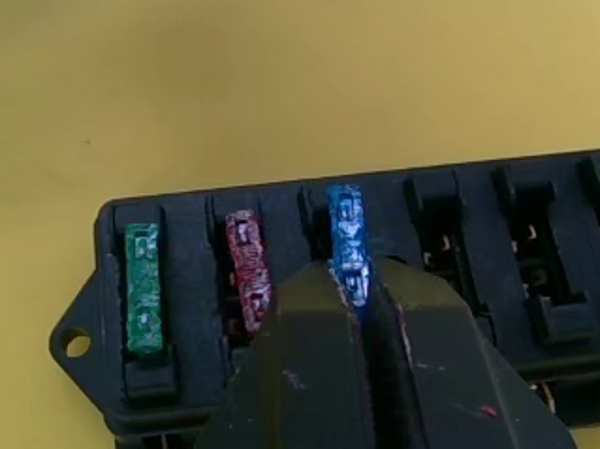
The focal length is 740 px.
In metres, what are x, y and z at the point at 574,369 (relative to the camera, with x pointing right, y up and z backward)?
(0.044, -0.023, -0.120)

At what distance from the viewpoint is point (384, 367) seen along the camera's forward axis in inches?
2.93

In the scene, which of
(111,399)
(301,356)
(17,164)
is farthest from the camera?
(17,164)

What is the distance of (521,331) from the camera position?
119 millimetres

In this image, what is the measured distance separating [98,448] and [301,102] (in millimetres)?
80

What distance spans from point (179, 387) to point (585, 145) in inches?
3.92

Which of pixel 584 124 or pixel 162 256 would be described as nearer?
pixel 162 256

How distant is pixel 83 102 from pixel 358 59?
0.196 feet

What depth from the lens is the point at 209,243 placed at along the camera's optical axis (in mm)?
122

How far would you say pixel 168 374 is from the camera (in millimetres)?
110

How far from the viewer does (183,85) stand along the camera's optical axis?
0.157m

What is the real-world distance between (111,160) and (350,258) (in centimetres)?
6.8

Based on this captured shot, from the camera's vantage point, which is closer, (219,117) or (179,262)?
(179,262)

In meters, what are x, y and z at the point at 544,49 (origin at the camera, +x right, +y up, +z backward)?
(0.055, 0.039, -0.167)

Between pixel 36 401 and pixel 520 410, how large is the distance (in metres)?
0.092

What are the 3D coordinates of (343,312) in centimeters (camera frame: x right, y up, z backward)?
(0.4, -0.9, -7.7)

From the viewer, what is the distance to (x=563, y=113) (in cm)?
16.0

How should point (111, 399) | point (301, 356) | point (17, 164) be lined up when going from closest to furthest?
point (301, 356)
point (111, 399)
point (17, 164)

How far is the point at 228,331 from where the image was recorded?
11.8 cm

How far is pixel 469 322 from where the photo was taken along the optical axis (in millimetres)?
76

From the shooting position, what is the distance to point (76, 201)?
0.474ft

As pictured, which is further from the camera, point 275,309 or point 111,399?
point 111,399
